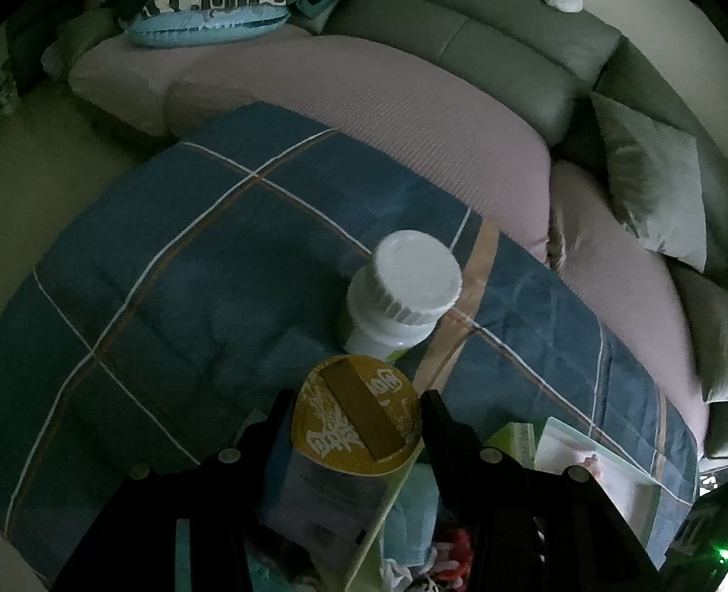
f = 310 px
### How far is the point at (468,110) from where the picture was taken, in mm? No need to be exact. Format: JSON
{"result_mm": 528}

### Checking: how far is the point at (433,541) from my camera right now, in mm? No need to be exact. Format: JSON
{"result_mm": 161}

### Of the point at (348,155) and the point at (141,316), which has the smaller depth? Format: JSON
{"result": "point at (141,316)"}

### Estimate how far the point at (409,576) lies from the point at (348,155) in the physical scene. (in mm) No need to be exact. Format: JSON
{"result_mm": 402}

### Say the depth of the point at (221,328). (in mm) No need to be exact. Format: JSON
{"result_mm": 206}

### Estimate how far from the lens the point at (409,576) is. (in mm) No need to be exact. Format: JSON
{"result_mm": 136}

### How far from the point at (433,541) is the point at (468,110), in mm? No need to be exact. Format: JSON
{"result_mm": 685}

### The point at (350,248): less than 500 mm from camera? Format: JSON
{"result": true}

